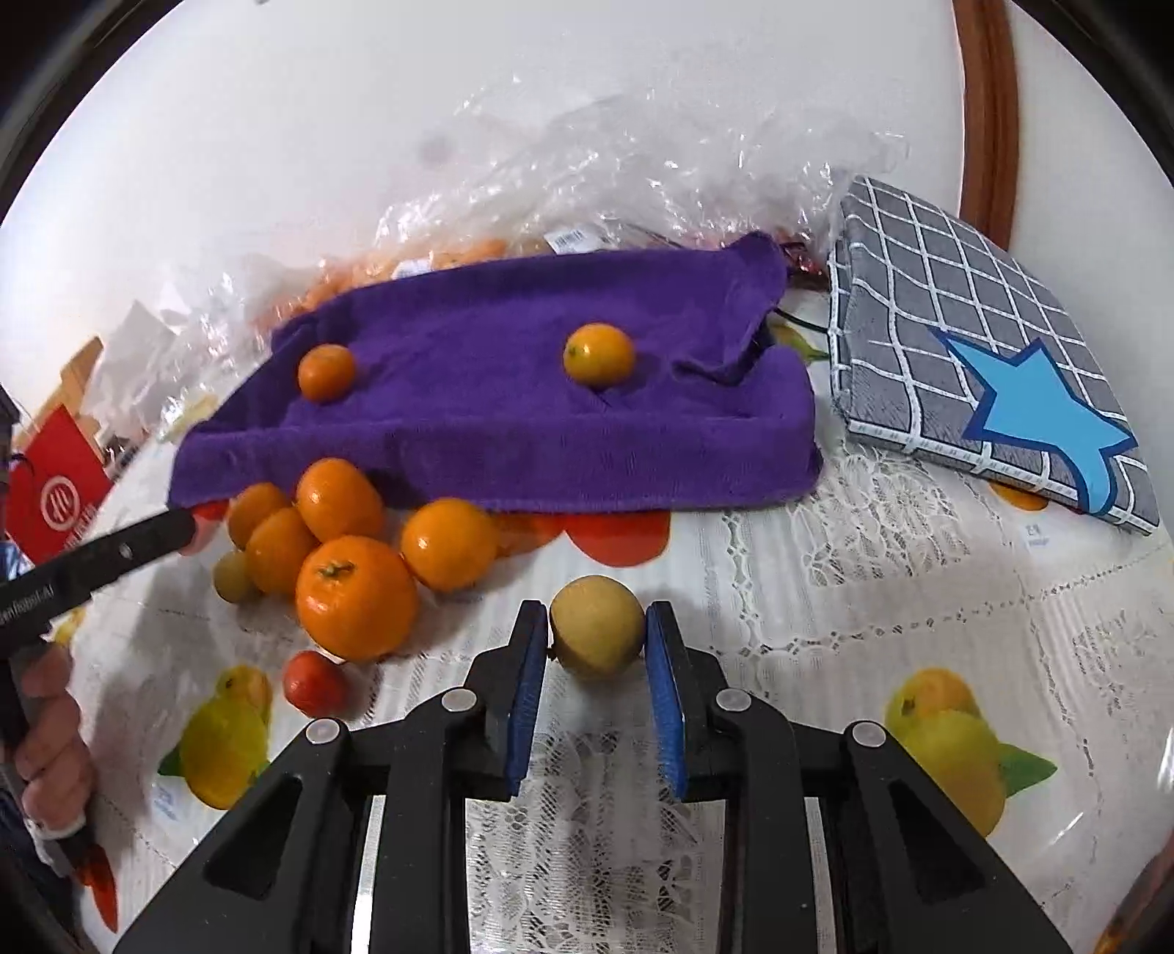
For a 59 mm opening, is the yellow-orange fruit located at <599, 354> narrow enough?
yes

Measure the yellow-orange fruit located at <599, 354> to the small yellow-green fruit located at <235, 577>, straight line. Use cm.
19.4 cm

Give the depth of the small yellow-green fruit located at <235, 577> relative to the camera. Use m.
0.147 m

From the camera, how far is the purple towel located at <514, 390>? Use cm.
23.1 cm

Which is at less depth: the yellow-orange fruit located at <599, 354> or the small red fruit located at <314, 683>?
the small red fruit

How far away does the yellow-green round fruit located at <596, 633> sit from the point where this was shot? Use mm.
108 mm

